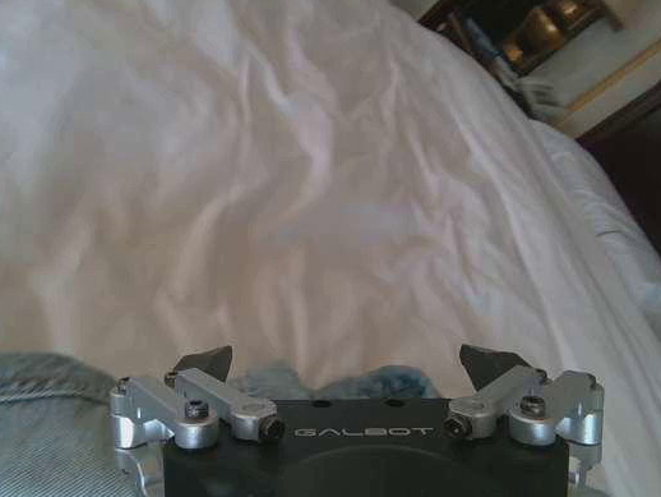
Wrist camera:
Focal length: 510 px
<question>Checking: how far is point 144,331 from my camera right now? A rough figure will do.</question>
<answer>33 cm</answer>
<question>Give me the range from the camera to point 638,307. A rough figure will do.</question>
<answer>102 cm</answer>
<question>Depth to point 341,358, please. A rough figure will do.</question>
<answer>46 cm</answer>
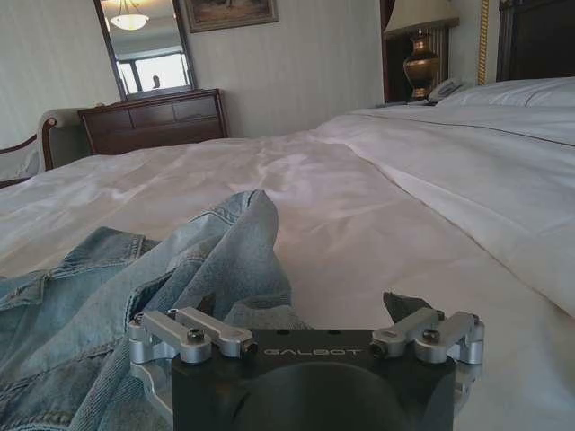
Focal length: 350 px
<question>Checking: how far is point 284,20 from my camera right now? A rough figure will do.</question>
<answer>318 cm</answer>
<question>Give me the range from the camera to point 420,92. A rough figure will do.</question>
<answer>222 cm</answer>
<question>Depth to point 221,187, please. A rough figure will do.</question>
<answer>74 cm</answer>
